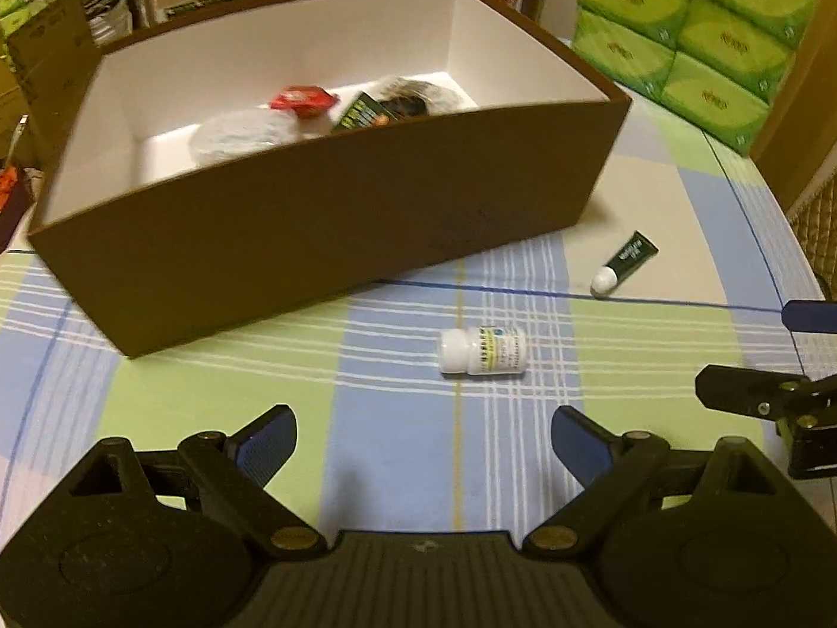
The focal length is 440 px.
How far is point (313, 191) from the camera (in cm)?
19.8
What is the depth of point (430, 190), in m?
0.231
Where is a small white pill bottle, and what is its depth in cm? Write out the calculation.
Position in the image: (467, 350)
Endpoints: (438, 350), (527, 350)
Size in the image = 527 - 438 = 89 px
Actual size ~ 4.9 cm
Depth = focal length * actual size / size in the image = 440 * 4.9 / 89 = 24.2 cm
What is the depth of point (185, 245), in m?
0.188
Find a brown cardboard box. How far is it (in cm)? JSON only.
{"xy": [170, 251], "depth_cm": 18.7}
